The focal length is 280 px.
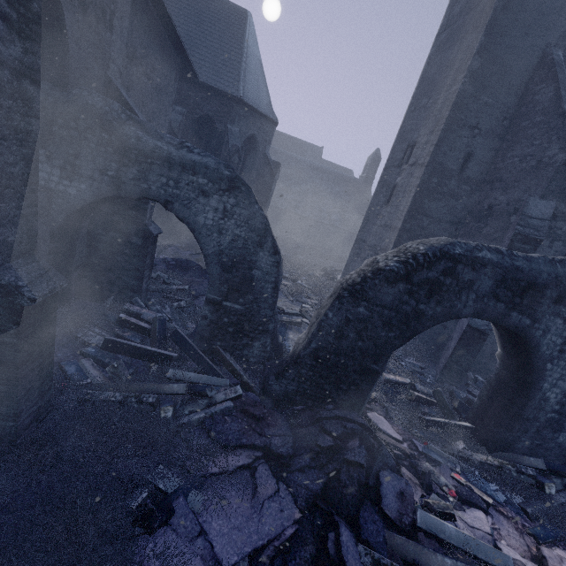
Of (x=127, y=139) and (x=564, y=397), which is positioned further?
(x=564, y=397)

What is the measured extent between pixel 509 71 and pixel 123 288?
13834 millimetres

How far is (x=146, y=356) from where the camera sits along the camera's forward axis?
519cm

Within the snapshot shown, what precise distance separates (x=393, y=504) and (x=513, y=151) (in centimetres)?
1142

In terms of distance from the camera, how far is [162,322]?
5.86 m

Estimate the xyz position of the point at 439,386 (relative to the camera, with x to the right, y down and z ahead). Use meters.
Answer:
(4.49, 2.95, 8.09)

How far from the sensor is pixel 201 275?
32.5ft

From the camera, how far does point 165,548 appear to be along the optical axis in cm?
281

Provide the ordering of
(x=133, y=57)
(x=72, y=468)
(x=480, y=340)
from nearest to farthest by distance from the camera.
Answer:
(x=72, y=468), (x=133, y=57), (x=480, y=340)

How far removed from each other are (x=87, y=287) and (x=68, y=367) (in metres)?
2.77

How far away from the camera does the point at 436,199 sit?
10445 mm

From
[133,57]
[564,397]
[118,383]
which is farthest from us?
[133,57]

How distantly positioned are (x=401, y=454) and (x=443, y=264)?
3.47 meters

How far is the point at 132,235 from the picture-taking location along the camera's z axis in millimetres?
6641

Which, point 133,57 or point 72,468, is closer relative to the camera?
point 72,468

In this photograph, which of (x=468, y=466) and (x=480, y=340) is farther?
(x=480, y=340)

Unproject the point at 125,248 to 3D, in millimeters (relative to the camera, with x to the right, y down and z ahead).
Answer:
(-3746, -808, 6715)

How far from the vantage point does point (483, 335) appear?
8.22 meters

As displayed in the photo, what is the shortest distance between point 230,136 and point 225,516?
1441 centimetres

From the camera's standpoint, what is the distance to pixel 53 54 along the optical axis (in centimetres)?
443

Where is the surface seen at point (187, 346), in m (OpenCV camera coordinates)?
(-1.89, 1.26, 5.63)

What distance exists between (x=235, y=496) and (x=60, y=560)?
174 centimetres

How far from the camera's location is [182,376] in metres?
4.71
